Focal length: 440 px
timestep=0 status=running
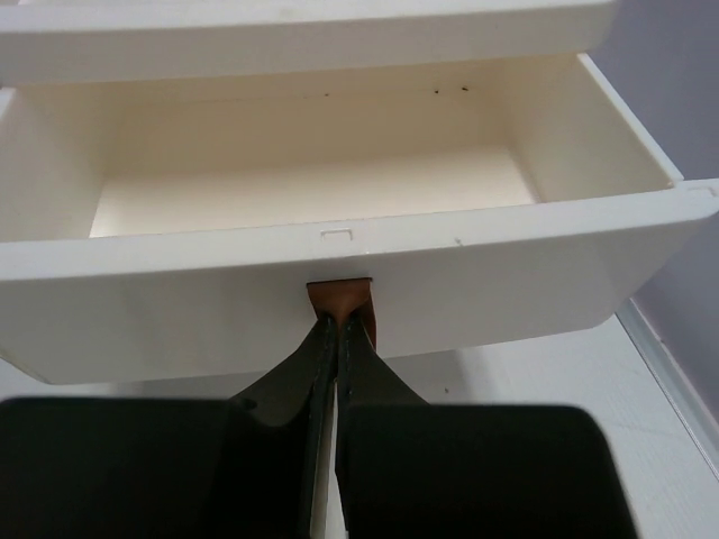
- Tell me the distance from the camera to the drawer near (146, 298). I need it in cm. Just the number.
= 13.8
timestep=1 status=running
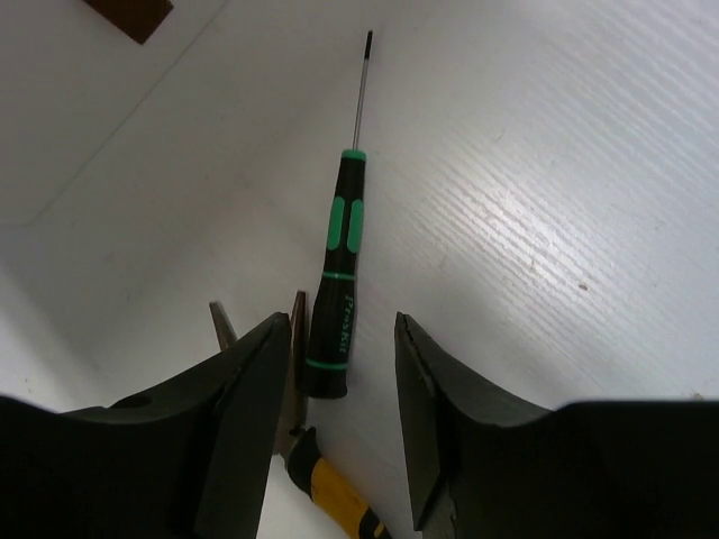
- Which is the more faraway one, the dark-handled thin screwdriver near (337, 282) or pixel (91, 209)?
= pixel (91, 209)
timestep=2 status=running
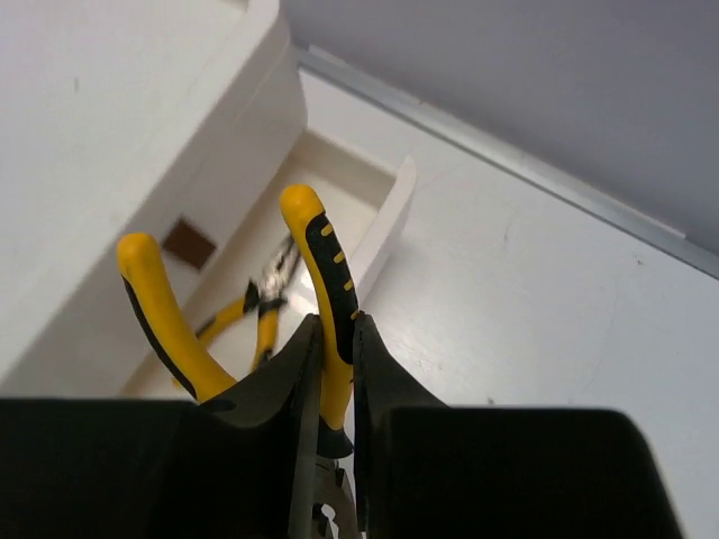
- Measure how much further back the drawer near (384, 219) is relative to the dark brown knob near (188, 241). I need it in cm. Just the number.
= 5.0
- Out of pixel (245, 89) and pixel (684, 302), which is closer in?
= pixel (245, 89)
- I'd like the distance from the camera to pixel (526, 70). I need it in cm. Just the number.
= 37.2
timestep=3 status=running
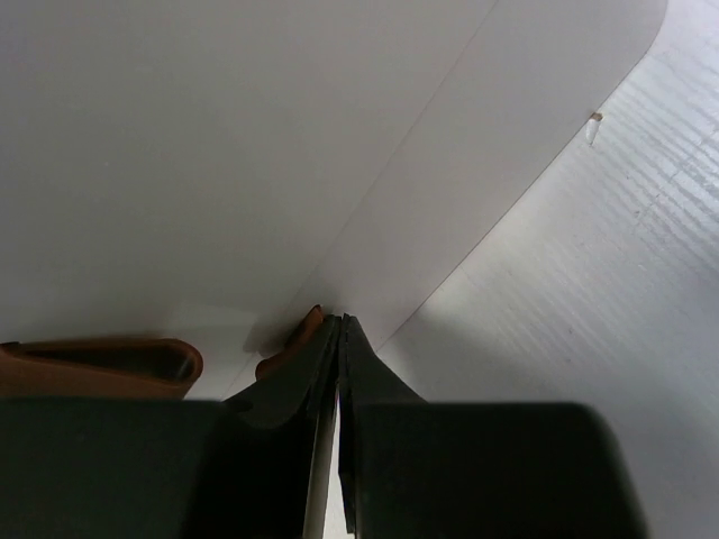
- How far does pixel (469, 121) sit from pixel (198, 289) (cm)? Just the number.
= 7.8
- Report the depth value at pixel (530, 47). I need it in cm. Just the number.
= 10.2
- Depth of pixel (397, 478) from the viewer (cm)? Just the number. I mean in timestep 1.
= 17.8
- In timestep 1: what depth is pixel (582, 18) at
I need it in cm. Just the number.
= 16.1
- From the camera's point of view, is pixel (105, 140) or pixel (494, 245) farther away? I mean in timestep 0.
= pixel (105, 140)
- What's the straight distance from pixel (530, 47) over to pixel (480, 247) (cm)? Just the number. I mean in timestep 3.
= 7.3
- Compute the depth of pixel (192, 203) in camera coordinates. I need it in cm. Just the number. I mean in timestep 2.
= 23.0
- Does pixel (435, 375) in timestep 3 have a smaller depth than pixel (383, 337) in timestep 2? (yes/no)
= Yes
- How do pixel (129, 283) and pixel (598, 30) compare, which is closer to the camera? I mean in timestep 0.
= pixel (129, 283)
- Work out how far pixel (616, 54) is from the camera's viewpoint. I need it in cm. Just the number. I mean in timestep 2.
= 31.5
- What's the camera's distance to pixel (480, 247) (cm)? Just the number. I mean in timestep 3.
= 16.1
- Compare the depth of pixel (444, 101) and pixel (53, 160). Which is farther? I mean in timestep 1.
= pixel (53, 160)
